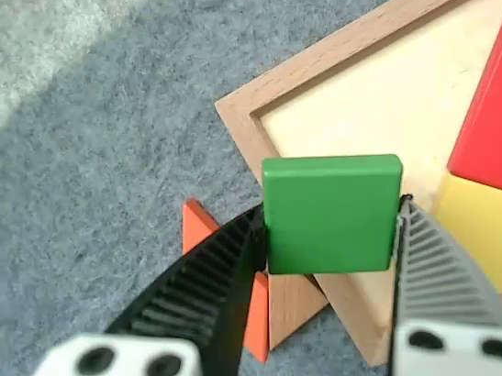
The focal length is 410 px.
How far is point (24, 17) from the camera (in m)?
0.165
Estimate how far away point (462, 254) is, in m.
0.098
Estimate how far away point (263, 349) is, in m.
0.172
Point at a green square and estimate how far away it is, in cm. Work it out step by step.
Location: (329, 206)
Opposite edges: (264, 217), (397, 212)
Size in pixels = √((397 − 264)² + (217 − 212)²) = 133 px
Real size ≈ 3.8 cm
Distance from the camera = focal length × real size / size in pixels = 410 × 3.8 / 133 = 11.7 cm
